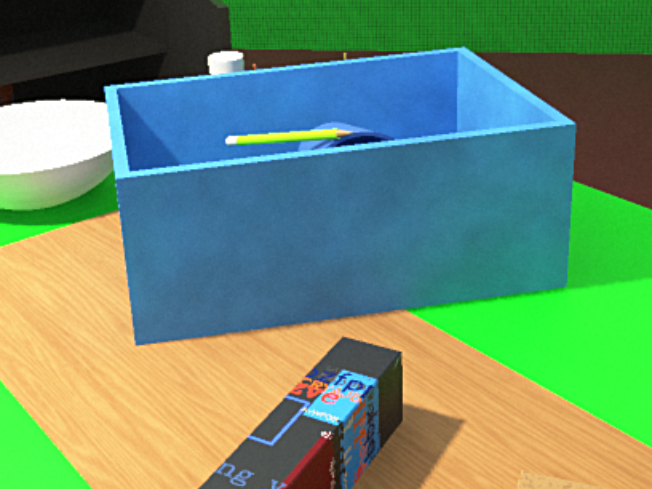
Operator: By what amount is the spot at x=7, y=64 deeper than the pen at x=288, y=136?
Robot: 98.9 cm
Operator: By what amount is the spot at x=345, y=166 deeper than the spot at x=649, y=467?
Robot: 9.3 cm
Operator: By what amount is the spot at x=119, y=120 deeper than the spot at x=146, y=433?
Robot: 12.9 cm
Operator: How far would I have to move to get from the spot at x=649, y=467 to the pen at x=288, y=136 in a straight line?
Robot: 32.6 cm
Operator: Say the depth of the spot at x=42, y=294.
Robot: 73.5 cm
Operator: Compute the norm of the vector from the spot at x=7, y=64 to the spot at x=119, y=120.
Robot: 111.3 cm
